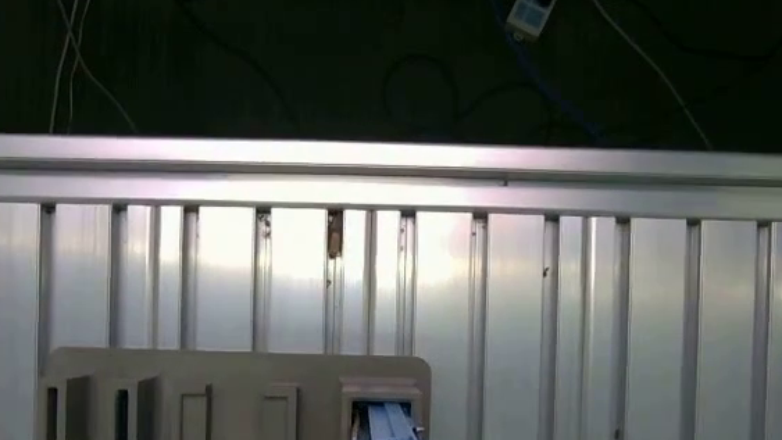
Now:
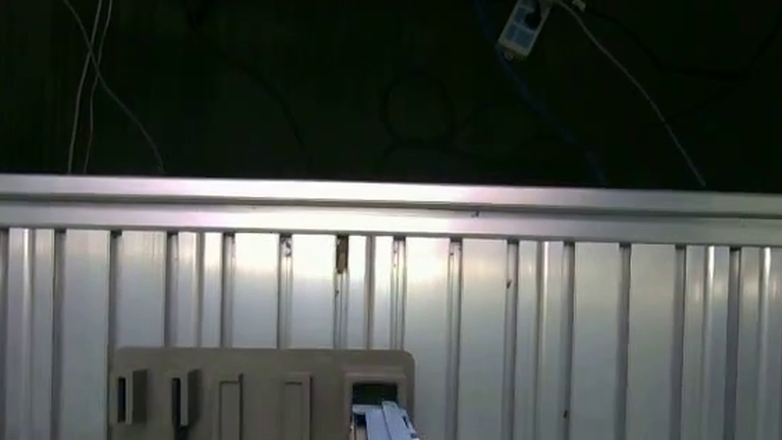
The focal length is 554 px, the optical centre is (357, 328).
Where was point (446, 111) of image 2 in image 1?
[451, 96]
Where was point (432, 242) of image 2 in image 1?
[450, 218]
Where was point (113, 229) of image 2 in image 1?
[44, 202]
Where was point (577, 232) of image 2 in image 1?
[632, 205]
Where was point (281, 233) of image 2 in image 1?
[257, 207]
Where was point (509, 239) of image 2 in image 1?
[546, 214]
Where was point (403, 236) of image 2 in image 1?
[413, 211]
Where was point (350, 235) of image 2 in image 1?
[346, 209]
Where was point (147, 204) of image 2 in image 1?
[89, 171]
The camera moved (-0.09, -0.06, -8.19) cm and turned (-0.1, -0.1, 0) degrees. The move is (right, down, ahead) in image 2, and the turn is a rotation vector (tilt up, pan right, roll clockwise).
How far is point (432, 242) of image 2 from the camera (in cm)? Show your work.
Match in image 1: (450, 218)
Lens distortion: small
With the camera's turn undone = (450, 218) rotated by (0.1, 0.1, 0) degrees = (451, 217)
Parallax in y = 217 - 242 = -25 px
Pixels from centre = 217 - 328 = -111 px
Depth = (focal length · move down - pixels from centre · move ahead) / parallax = (554 · (-0.06) - (-111) · (-8.19)) / (-25) = (-33.24 - 909.09) / (-25) = -942.33 / (-25) = 37.7 cm
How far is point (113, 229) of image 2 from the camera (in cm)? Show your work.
Match in image 1: (44, 202)
Lens distortion: small
With the camera's turn undone = (44, 202) rotated by (0.1, 0.1, 0) degrees = (45, 201)
Parallax in x = 45 - 113 = -68 px
Pixels from centre = 45 - 357 = -312 px
Depth = (focal length · move right - pixels from centre · move ahead) / parallax = (554 · (-0.09) - (-312) · (-8.19)) / (-68) = (-49.86 - 2555.28) / (-68) = -2605.14 / (-68) = 38.3 cm
